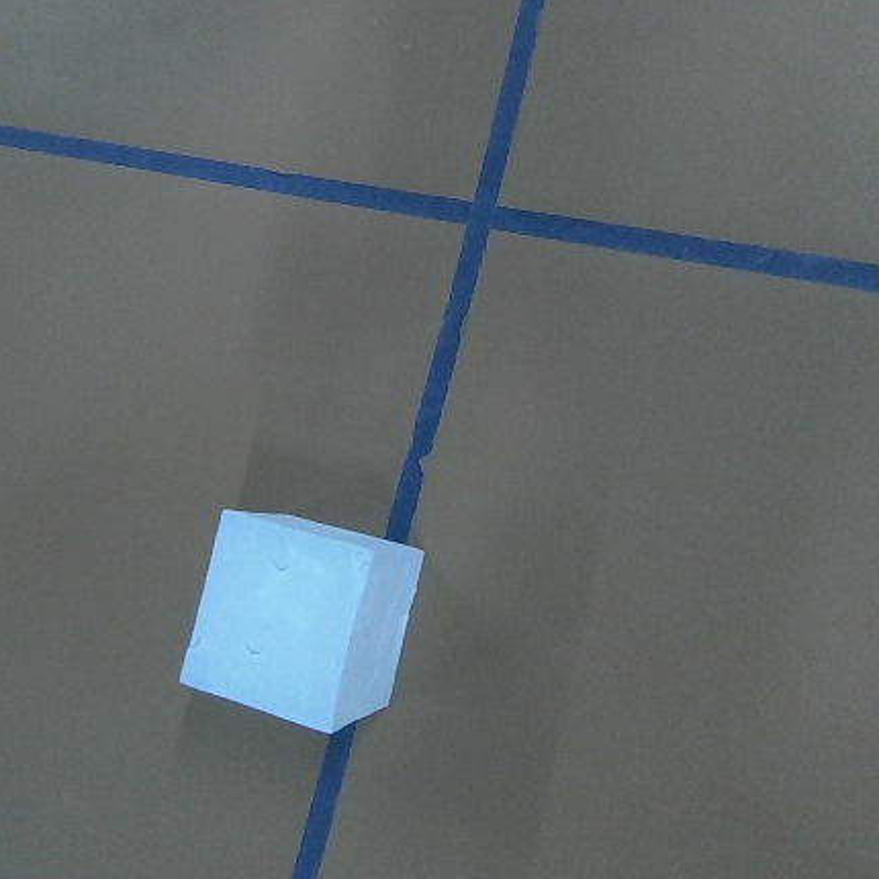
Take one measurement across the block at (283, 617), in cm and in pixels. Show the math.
Physical size: about 7.8 cm
Edge pixels: (202, 597), (400, 647)
Size in pixels = sqrt((400 - 202)^2 + (647 - 597)^2) = 204 px
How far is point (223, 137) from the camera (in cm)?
43.0
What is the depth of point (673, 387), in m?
0.351
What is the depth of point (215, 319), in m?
0.416
